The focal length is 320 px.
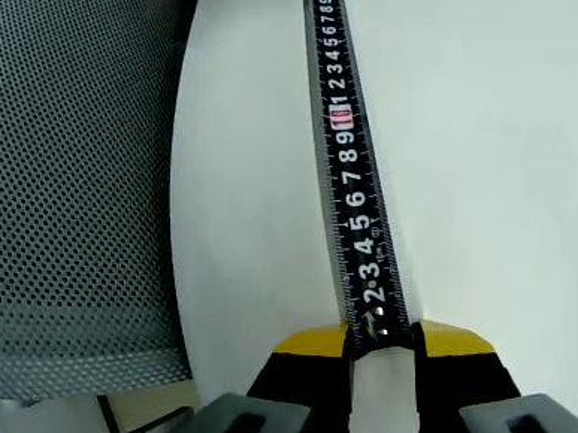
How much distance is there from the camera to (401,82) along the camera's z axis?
5.75 inches

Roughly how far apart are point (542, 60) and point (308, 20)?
14.7cm

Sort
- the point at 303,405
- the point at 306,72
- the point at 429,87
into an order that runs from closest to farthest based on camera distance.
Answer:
the point at 303,405 < the point at 429,87 < the point at 306,72

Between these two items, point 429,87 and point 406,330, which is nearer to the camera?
point 406,330

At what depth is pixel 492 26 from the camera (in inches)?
5.33

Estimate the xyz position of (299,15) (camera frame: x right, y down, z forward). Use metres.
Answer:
(0.000, -0.127, 0.175)

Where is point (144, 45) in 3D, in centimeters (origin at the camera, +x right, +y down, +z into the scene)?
(-11.6, -11.7, 19.3)

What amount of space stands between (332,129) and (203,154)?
7.6 cm

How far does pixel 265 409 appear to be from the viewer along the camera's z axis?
0.066 metres

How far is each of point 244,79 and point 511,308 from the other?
187mm

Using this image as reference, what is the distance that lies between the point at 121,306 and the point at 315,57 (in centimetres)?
16.9

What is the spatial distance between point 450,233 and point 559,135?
8.3 centimetres

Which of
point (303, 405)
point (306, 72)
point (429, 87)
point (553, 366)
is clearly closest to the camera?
point (303, 405)

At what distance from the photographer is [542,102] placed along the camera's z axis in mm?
120

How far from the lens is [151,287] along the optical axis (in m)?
0.164

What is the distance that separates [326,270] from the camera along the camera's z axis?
141mm

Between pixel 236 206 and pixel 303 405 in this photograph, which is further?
pixel 236 206

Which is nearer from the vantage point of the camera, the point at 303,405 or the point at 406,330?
the point at 303,405

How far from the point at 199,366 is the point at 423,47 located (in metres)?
0.213

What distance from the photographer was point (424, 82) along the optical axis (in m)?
0.142

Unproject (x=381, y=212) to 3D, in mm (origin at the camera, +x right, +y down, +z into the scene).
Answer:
(39, -1, 130)

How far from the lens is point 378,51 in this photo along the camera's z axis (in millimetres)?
153

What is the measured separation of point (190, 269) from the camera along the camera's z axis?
162mm
